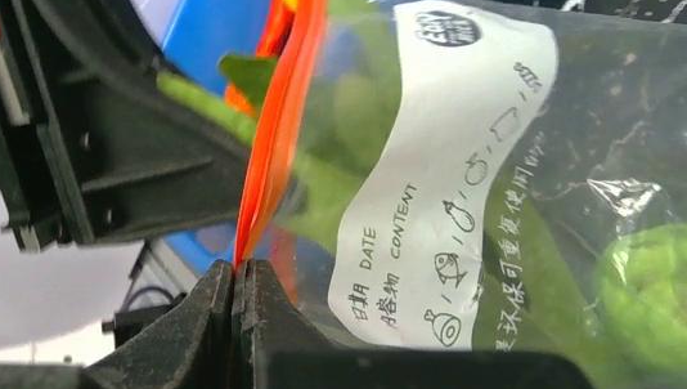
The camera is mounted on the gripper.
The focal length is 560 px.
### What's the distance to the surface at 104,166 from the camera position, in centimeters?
approximately 19.5 centimeters

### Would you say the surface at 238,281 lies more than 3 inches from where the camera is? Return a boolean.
true

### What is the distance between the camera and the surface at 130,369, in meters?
approximately 0.073 meters

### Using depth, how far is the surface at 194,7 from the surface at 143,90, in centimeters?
approximately 46.2 centimeters

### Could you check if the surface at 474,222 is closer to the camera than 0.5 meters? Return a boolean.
true

